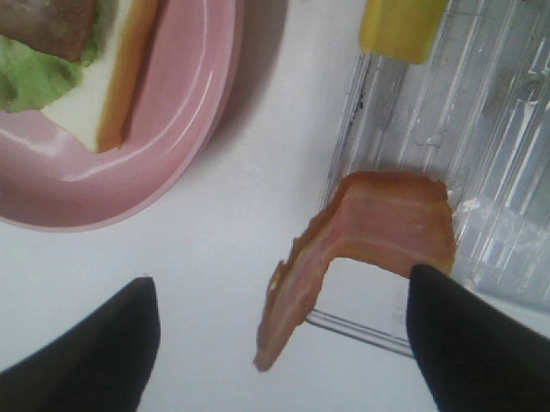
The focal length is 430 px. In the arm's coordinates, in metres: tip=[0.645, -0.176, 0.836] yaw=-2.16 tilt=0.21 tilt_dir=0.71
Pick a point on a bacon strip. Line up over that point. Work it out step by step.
Bacon strip: pixel (388, 221)
Spot straight below the gripper: (277, 299)
Offset right in the image ≈ 0.036 m
Offset up in the image ≈ -0.005 m (as if seen from straight overhead; perspective puts the point's pixel above the landing spot)
Image right, in the arm's axes = (cos(yaw), sin(yaw)) = (cos(-2.16), sin(-2.16)) = (-0.556, -0.831)
Image up, in the arm's axes = (-sin(yaw), cos(yaw)) = (0.831, -0.556)
Move = offset right × image right + offset up × image up = 0.036 × (-0.556, -0.831) + (-0.005) × (0.831, -0.556) = (-0.024, -0.027) m
Target = tip + move = (0.645, -0.176) + (-0.024, -0.027) = (0.621, -0.203) m
Length of the move = √((-0.024)² + (-0.027)²) = 0.036 m
Lined up to begin with (within 0.02 m)? 0.036 ≥ 0.02, so no
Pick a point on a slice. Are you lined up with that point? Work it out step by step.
Slice: pixel (92, 112)
Spot straight below the gripper: (277, 299)
Offset right in the image ≈ -0.097 m
Offset up in the image ≈ 0.040 m
Image right, in the arm's axes = (cos(yaw), sin(yaw)) = (cos(-2.16), sin(-2.16)) = (-0.556, -0.831)
Image up, in the arm's axes = (-sin(yaw), cos(yaw)) = (0.831, -0.556)
Move = offset right × image right + offset up × image up = -0.097 × (-0.556, -0.831) + 0.040 × (0.831, -0.556) = (0.087, 0.058) m
Target = tip + move = (0.645, -0.176) + (0.087, 0.058) = (0.732, -0.118) m
Length of the move = √(0.087² + 0.058²) = 0.105 m
Lined up (within 0.02 m)? 0.105 ≥ 0.02, so no
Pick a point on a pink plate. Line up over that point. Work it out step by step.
Pink plate: pixel (58, 186)
Spot straight below the gripper: (277, 299)
Offset right in the image ≈ -0.132 m
Offset up in the image ≈ -0.003 m
Image right, in the arm's axes = (cos(yaw), sin(yaw)) = (cos(-2.16), sin(-2.16)) = (-0.556, -0.831)
Image up, in the arm's axes = (-sin(yaw), cos(yaw)) = (0.831, -0.556)
Move = offset right × image right + offset up × image up = -0.132 × (-0.556, -0.831) + (-0.003) × (0.831, -0.556) = (0.071, 0.111) m
Target = tip + move = (0.645, -0.176) + (0.071, 0.111) = (0.716, -0.065) m
Length of the move = √(0.071² + 0.111²) = 0.132 m
Lined up to begin with (within 0.02 m)? 0.132 ≥ 0.02, so no
